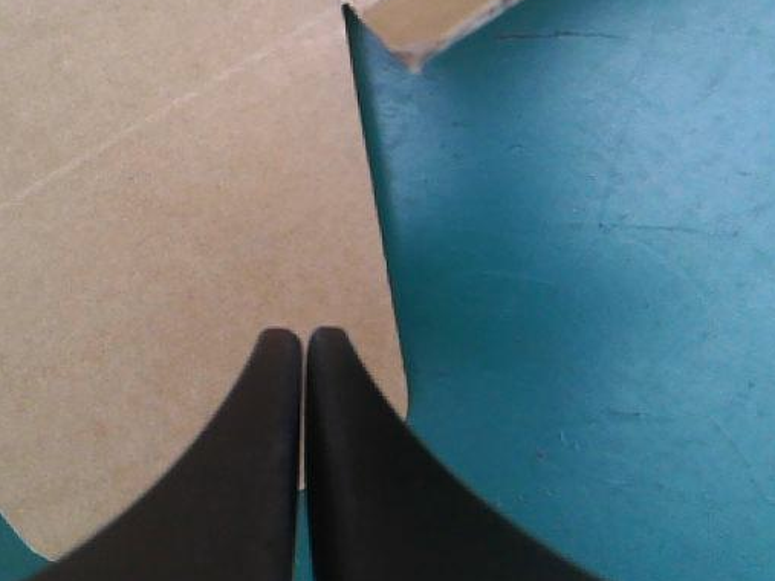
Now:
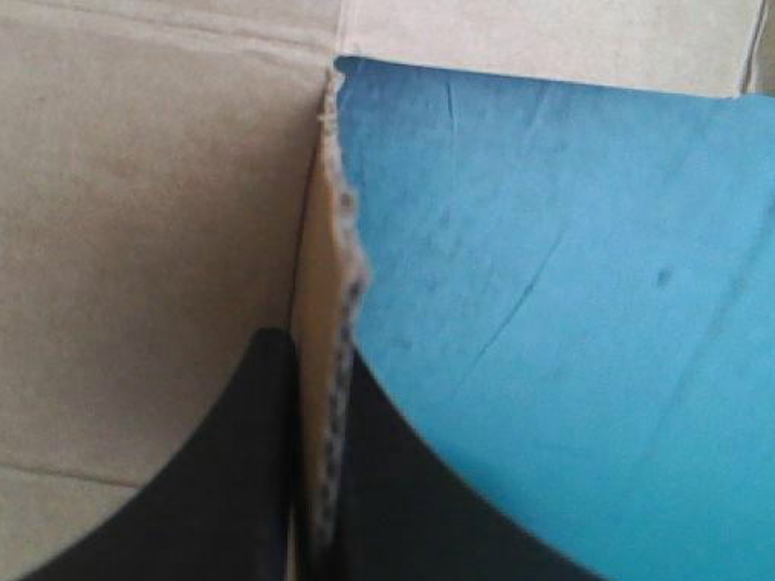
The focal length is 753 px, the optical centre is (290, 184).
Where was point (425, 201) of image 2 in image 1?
out of view
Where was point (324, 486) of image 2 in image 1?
on the gripper
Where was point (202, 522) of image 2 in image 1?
on the gripper
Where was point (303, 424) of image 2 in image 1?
on the gripper
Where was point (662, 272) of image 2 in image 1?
out of view
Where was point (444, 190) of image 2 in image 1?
out of view
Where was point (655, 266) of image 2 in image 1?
out of view
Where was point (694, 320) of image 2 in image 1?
out of view
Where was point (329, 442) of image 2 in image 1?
on the gripper
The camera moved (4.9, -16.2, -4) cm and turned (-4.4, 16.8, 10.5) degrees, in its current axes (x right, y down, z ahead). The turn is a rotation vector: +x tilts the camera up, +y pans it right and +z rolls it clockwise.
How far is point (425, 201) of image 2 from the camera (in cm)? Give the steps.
Same point in image 1: out of view, so can't triangulate
Depth by eye ≈ 20.2 cm
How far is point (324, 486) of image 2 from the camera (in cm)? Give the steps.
Same point in image 1: it moves with the camera, so can't triangulate
Depth by eye ≈ 8.0 cm
